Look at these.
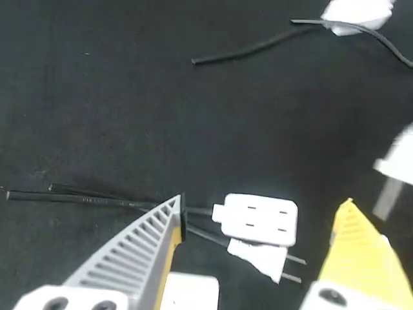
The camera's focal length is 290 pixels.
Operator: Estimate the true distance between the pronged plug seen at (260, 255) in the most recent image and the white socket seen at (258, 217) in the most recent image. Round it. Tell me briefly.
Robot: About 3cm, straight-line.
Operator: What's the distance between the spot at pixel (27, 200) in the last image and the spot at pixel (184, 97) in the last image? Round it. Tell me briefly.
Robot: Best guess: 14cm.
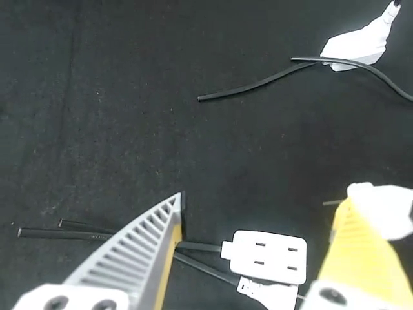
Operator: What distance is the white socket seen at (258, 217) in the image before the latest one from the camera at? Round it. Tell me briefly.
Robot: About 20cm.
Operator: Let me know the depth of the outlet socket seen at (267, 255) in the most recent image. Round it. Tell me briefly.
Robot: About 19cm.
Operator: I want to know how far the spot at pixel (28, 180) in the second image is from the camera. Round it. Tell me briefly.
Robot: 22cm from the camera.
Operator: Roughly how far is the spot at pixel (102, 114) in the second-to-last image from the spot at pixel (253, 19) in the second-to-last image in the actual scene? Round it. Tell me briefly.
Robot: 16cm or so.
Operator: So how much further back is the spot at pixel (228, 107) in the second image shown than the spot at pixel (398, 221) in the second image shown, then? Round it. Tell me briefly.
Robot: The spot at pixel (228, 107) in the second image shown is farther by 16cm.
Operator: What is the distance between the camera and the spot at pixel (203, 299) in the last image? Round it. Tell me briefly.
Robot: 20cm, roughly.
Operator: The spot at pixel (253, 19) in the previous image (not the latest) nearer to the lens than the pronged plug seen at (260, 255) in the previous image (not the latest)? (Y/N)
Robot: N
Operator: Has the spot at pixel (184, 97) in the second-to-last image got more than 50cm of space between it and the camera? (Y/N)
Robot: N
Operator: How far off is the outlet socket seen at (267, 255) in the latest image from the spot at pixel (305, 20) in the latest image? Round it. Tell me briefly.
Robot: About 25cm, straight-line.
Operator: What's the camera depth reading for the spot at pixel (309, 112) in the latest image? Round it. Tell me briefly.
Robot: It's 27cm away.
